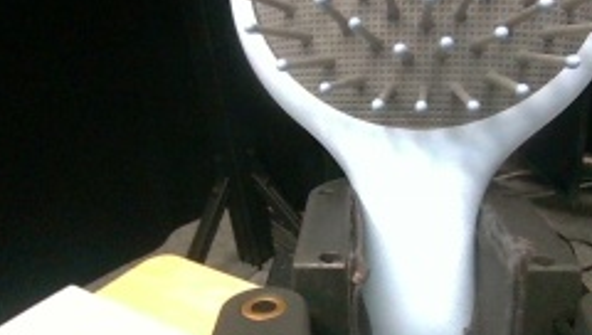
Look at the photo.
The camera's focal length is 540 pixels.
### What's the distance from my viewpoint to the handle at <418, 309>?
8.7 centimeters.

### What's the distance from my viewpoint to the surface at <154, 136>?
136.7 centimeters.

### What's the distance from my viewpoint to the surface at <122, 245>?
135.3 centimeters.

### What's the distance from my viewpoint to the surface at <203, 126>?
148.6 centimeters.

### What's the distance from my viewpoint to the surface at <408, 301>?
8.8 centimeters.

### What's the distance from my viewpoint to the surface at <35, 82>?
111.1 centimeters.

